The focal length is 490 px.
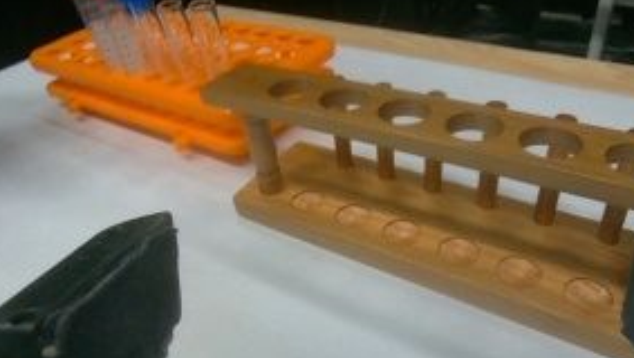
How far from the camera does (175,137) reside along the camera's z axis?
1.157ft

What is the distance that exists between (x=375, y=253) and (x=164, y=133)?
0.201 meters

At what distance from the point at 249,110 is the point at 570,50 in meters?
1.906

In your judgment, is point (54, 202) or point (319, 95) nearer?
point (319, 95)

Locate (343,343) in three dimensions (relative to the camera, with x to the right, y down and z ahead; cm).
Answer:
(1.2, 7.5, 21.7)

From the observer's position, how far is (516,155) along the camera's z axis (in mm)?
171

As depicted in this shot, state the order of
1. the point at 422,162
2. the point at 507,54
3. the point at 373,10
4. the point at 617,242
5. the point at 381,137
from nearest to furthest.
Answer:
1. the point at 381,137
2. the point at 617,242
3. the point at 422,162
4. the point at 507,54
5. the point at 373,10

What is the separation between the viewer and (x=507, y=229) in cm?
23.7

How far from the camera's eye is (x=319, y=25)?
0.598m

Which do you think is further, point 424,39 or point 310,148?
point 424,39

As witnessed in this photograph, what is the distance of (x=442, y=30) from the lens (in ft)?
6.266

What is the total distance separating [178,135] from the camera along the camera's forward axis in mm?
356

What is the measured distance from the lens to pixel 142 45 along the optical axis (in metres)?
0.335

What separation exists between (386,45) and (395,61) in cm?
8.8

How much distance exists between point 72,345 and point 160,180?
294mm

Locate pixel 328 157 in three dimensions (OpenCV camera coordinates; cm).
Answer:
(0.8, -1.3, 31.1)

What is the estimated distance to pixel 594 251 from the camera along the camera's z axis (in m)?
0.218

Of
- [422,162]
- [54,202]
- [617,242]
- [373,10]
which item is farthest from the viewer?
[373,10]

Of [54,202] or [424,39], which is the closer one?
[54,202]

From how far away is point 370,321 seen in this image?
0.737 ft

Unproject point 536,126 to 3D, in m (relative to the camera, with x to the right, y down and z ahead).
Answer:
(0.084, -0.020, 0.182)

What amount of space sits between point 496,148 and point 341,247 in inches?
4.26

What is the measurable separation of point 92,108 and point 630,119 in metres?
0.410
